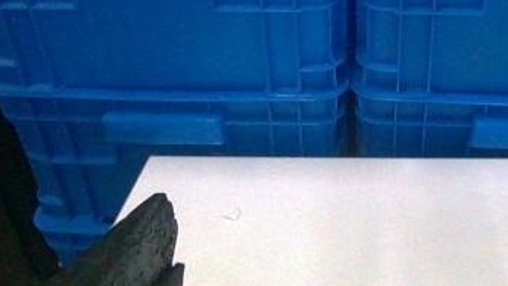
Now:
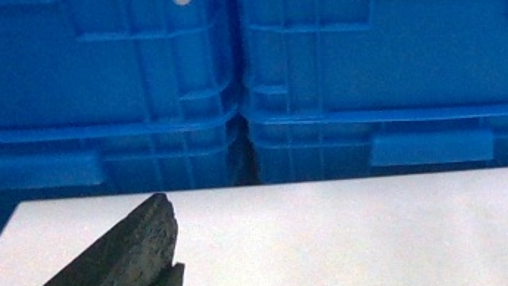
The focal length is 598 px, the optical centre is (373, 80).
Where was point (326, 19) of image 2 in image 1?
[442, 3]
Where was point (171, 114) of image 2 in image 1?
[290, 84]
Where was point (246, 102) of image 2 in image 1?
[358, 78]
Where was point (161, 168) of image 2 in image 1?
[274, 135]
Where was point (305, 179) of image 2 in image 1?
[405, 156]
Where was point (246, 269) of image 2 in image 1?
[356, 231]
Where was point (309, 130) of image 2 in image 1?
[415, 109]
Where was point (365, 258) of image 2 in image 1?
[467, 231]
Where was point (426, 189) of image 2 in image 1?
out of view
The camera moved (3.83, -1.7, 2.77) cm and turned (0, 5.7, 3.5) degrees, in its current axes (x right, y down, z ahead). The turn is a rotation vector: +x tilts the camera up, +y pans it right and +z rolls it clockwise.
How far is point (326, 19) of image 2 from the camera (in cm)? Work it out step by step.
Match in image 1: (442, 3)
Lens distortion: small
Corrected for the turn = (442, 3) rotated by (0, -5.7, -3.5) degrees = (377, 1)
Parallax in x = 377 − 326 = 51 px
Pixels from centre = 377 − 373 = 4 px
Depth = (focal length × move right − pixels from centre × move ahead) ÷ parallax = (598 × 3.83 − 4 × 2.77) ÷ 51 = (2290.34 − 11.08) ÷ 51 = 2279.26 ÷ 51 = 44.7 cm
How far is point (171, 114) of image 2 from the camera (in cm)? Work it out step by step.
Match in image 1: (290, 84)
Lens distortion: small
Corrected for the turn = (290, 84) rotated by (0, -5.7, -3.5) degrees = (229, 91)
Parallax in x = 229 − 171 = 58 px
Pixels from centre = 229 − 373 = -144 px
Depth = (focal length × move right − pixels from centre × move ahead) ÷ parallax = (598 × 3.83 − (-144) × 2.77) ÷ 58 = (2290.34 − (-398.88)) ÷ 58 = 2689.22 ÷ 58 = 46.4 cm
